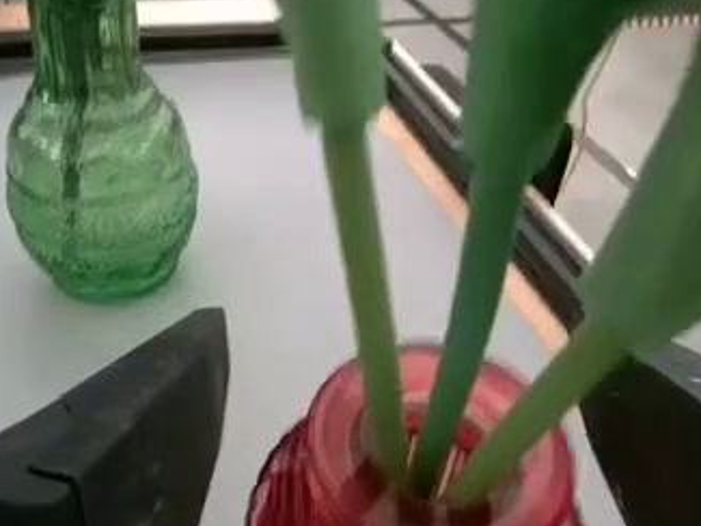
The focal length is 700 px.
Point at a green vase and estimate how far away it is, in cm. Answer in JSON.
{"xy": [102, 171], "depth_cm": 26.0}
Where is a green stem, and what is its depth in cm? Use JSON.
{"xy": [380, 369], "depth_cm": 8.9}
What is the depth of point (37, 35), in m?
0.243
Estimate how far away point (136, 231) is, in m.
0.272
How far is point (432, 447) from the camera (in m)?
0.091
